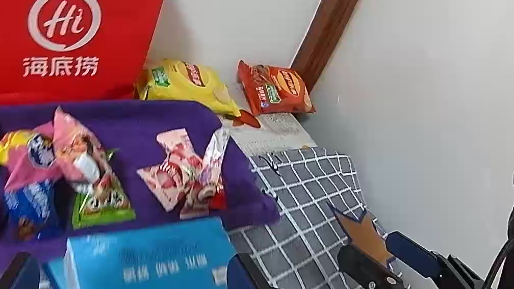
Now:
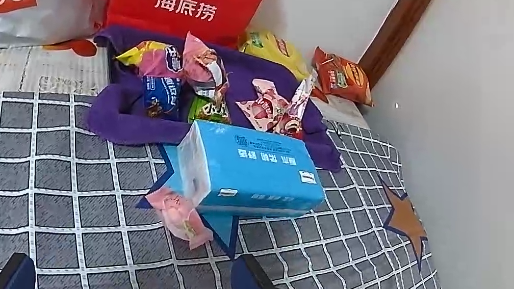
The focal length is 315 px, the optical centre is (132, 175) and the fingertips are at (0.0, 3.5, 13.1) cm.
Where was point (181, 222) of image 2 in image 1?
out of view
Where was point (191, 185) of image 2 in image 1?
out of view
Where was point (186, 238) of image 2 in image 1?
out of view
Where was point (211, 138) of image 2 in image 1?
[88, 265]
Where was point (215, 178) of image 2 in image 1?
out of view
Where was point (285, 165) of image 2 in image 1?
[190, 271]
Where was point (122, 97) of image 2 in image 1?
out of view
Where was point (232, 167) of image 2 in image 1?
out of view
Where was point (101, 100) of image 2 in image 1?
out of view
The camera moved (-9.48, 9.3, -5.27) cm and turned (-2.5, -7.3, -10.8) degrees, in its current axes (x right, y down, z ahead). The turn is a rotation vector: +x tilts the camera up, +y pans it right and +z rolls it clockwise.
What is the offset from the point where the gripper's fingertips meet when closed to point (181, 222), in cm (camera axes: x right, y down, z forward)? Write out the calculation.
Match in image 1: out of view, so can't triangulate
Estimated depth ≈ 27.4 cm
Right of the camera = (x - centre x) · depth / focal length = (181 - 132) · 27.4 / 315 = 4.3 cm
Down from the camera = (y - centre y) · depth / focal length = (222 - 175) · 27.4 / 315 = 4.1 cm
Offset = (right, down, depth) - fingertips = (4.3, 4.1, 27.4) - (0.0, 3.5, 13.1) = (4.3, 0.6, 14.3) cm
Between the fingers? no
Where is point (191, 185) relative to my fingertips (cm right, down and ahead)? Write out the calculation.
Match in image 1: out of view, so can't triangulate
Estimated depth ≈ 31.3 cm
Right of the camera = (x - centre x) · depth / focal length = (191 - 132) · 31.3 / 315 = 5.9 cm
Down from the camera = (y - centre y) · depth / focal length = (185 - 175) · 31.3 / 315 = 1.0 cm
Offset = (right, down, depth) - fingertips = (5.9, 1.0, 31.3) - (0.0, 3.5, 13.1) = (5.9, -2.5, 18.2) cm
Between the fingers? no
